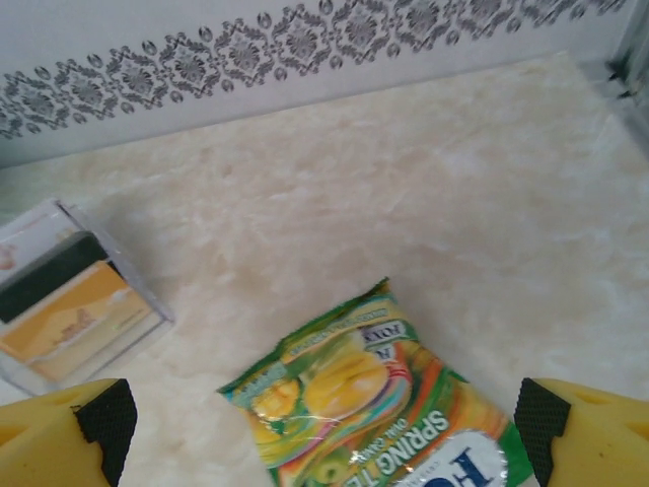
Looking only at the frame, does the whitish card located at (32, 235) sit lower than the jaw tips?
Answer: No.
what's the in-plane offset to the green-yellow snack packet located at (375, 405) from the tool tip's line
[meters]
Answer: Right 0.029 metres / down 0.109 metres.
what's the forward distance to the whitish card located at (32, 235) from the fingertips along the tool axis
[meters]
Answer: Approx. 0.219 metres.
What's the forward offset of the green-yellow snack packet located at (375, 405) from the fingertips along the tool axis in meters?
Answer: Approx. 0.098 metres.
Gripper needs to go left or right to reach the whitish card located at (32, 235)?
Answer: Left.
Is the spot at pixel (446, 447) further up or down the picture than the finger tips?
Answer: Down.
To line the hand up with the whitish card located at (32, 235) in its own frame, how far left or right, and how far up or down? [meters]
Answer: Left 0.232 metres / down 0.055 metres.
